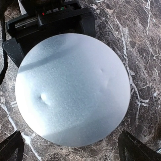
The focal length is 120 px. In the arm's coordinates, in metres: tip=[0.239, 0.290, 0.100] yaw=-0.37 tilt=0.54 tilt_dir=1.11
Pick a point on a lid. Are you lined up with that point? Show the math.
Lid: at (71, 89)
Going straight down, the gripper lands at: (68, 117)
Gap right in the picture ≈ -0.001 m
Gap up in the picture ≈ 0.045 m
Picture right, in the arm's axes = (cos(yaw), sin(yaw)) = (cos(-0.37), sin(-0.37)) = (0.932, -0.362)
Picture up, in the arm's axes = (-sin(yaw), cos(yaw)) = (0.362, 0.932)
Move = gap right · picture right + gap up · picture up = -0.001 · (0.932, -0.362) + 0.045 · (0.362, 0.932) = (0.015, 0.042) m
Goal = tip + move = (0.239, 0.290) + (0.015, 0.042) = (0.254, 0.332) m
Length of the move = √(0.015² + 0.042²) = 0.045 m
Lined up (within 0.02 m)? 0.045 ≥ 0.02, so no
